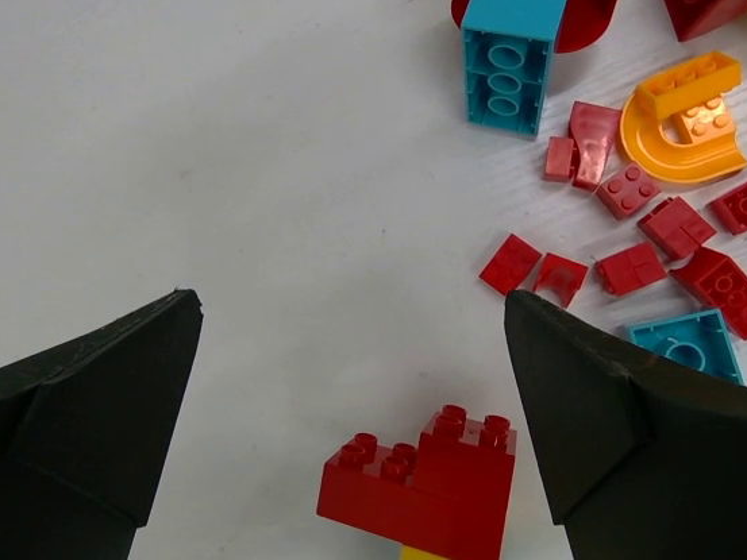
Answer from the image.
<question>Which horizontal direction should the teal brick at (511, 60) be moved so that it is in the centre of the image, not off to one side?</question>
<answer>left</answer>
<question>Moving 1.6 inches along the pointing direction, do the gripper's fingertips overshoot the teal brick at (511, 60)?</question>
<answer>no</answer>
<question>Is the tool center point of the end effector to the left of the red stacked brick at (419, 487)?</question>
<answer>yes</answer>
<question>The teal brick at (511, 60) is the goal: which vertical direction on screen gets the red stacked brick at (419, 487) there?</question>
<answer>up</answer>
